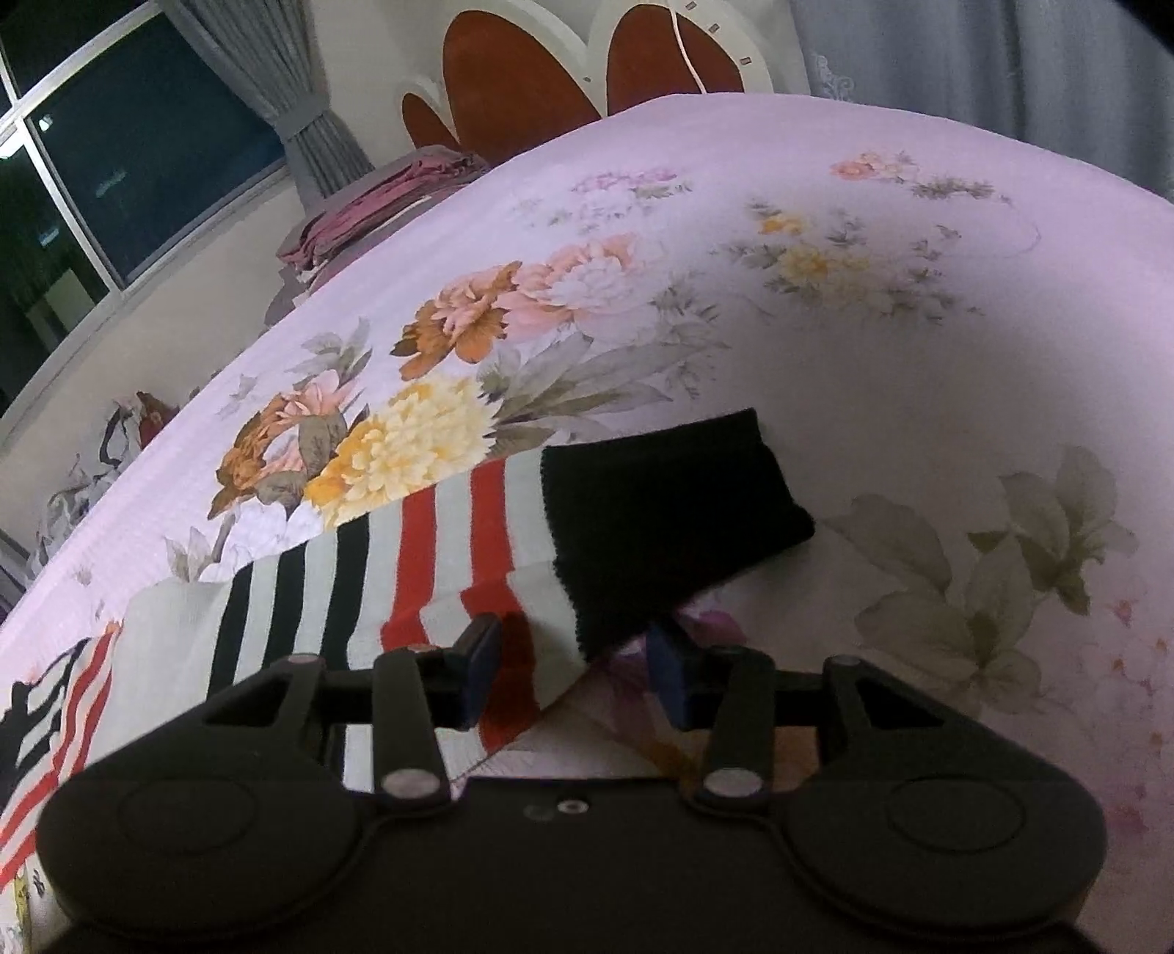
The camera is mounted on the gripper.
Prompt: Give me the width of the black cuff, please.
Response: 8.0 cm

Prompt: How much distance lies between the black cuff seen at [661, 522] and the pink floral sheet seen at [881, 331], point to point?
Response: 13.0 cm

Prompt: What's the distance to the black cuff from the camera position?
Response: 17.1 cm

